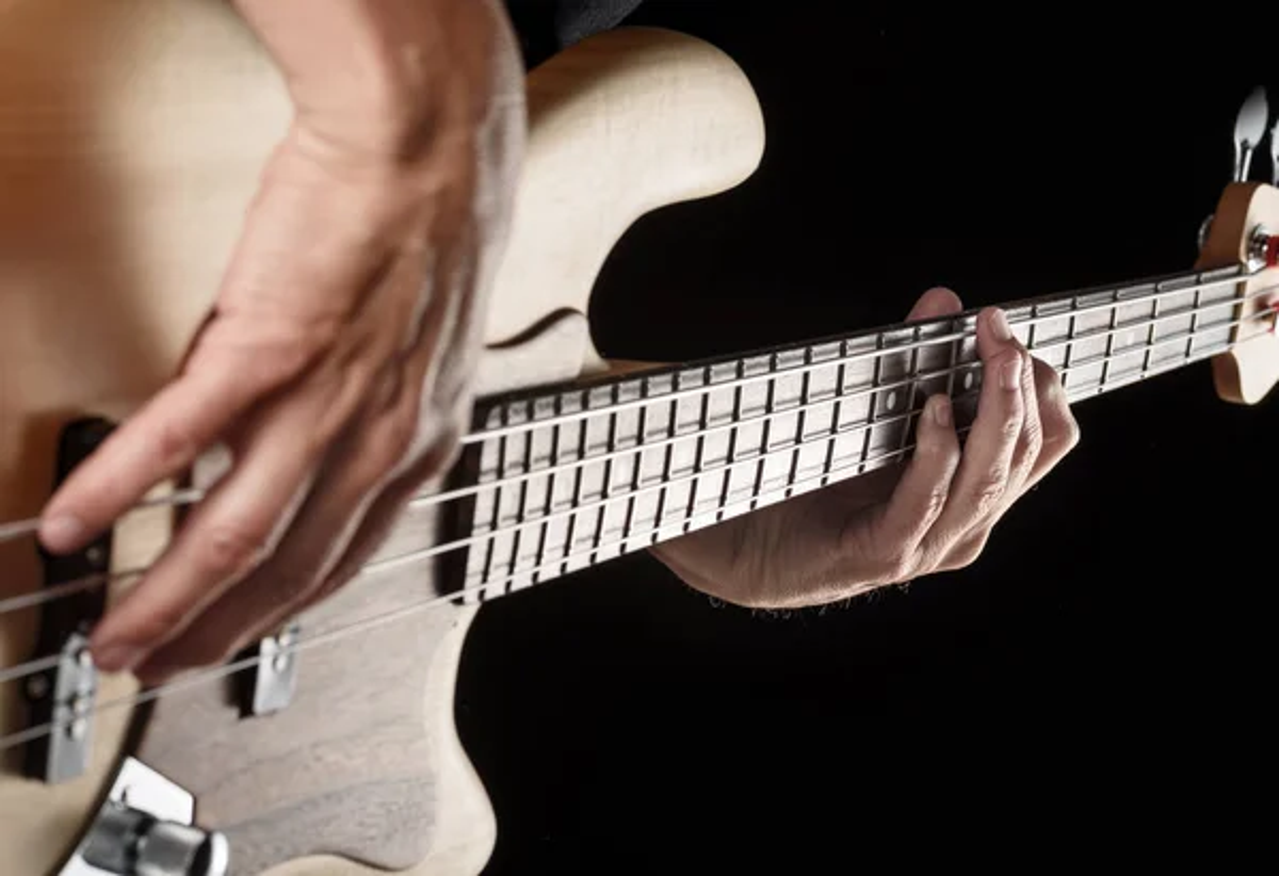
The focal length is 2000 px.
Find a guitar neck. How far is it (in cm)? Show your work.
Location: (781, 420)
Edge pixels: (455, 516), (1241, 293)
Apparent span = sqrt((1241 - 455)**2 + (516 - 293)**2) = 817 px
True span ~ 42.0 cm
Depth = focal length * true span / apparent span = 2000 * 42.0 / 817 = 102.8 cm
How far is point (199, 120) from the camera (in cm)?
80.6
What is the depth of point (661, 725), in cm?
148.9
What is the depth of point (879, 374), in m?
1.103
